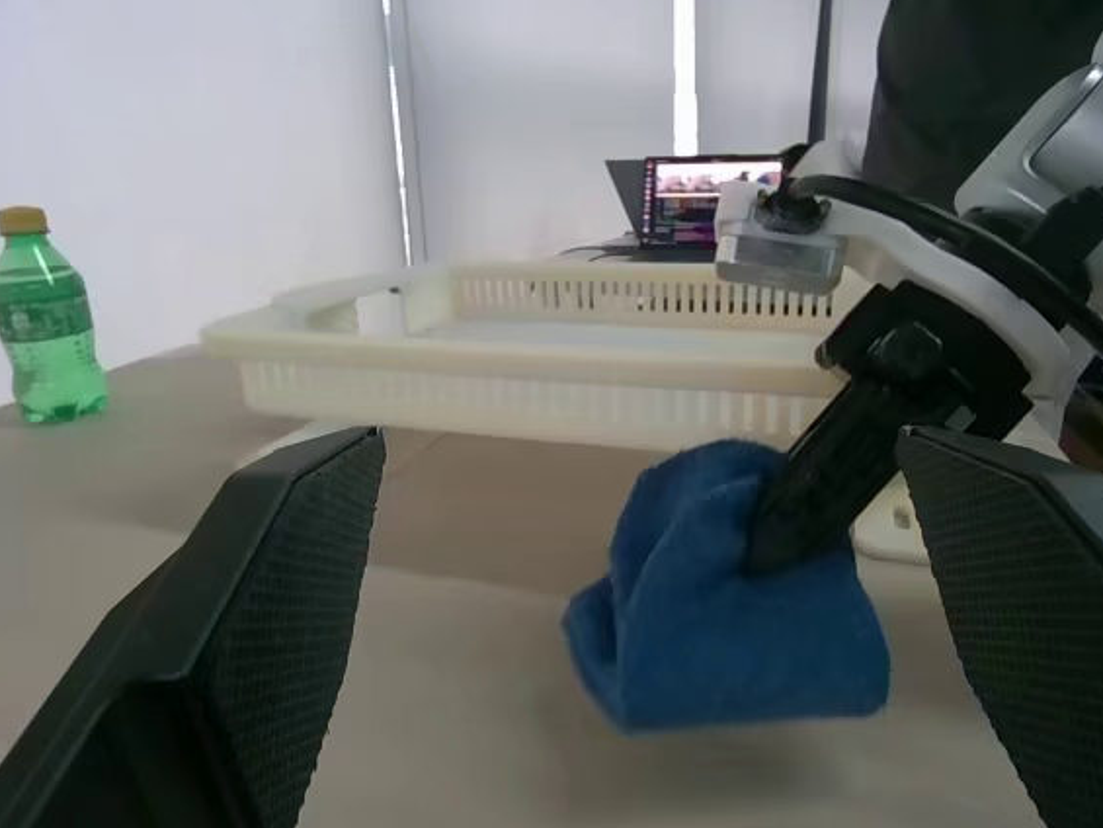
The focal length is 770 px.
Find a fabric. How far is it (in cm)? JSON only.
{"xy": [680, 639], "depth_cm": 21.2}
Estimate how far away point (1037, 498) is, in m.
0.074
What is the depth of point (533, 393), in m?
0.372
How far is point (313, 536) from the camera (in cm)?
7.7
